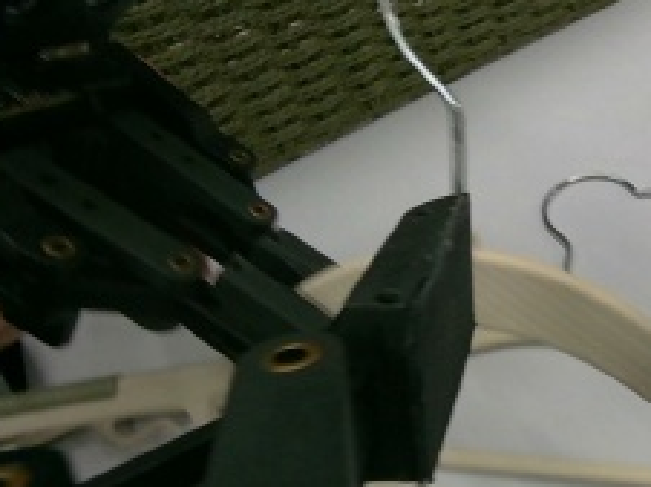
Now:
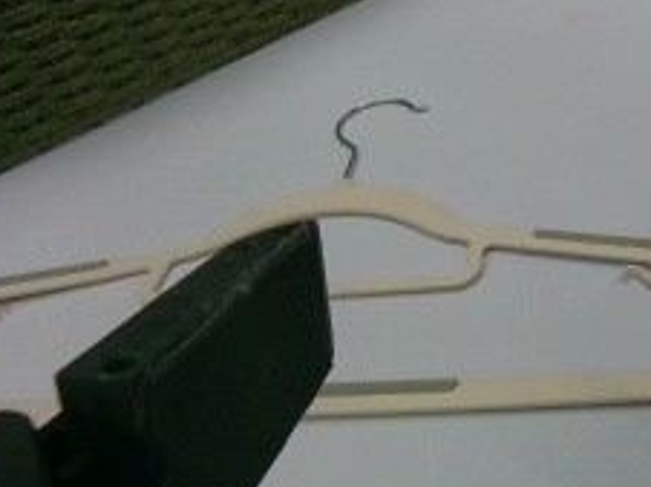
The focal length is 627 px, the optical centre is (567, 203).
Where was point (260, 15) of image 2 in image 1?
[468, 42]
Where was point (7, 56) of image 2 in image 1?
[218, 88]
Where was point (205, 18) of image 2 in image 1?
[413, 46]
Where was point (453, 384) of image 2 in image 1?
out of view
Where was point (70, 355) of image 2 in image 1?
out of view
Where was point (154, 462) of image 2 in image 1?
on the gripper
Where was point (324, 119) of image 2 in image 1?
[540, 188]
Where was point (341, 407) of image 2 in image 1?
out of view
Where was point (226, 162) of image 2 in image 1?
hidden
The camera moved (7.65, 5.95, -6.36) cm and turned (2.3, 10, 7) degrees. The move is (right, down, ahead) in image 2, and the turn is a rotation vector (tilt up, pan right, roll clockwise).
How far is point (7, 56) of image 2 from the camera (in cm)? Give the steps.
Match in image 1: (218, 88)
Lens distortion: too large to triangulate
Depth by eye ≈ 33.5 cm
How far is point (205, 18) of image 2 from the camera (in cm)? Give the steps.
Match in image 1: (413, 46)
Lens distortion: small
With the camera's turn undone = (413, 46) rotated by (-2.3, -10, -7) degrees = (275, 91)
Shift in y = 91 − 18 = 73 px
Pixels from centre = 91 − 203 = -112 px
Depth = (focal length × move down − pixels from centre × move ahead) ÷ shift = (627 × 5.95 − (-112) × (-6.36)) ÷ 73 = (3730.65 − 712.32) ÷ 73 = 3018.33 ÷ 73 = 41.3 cm
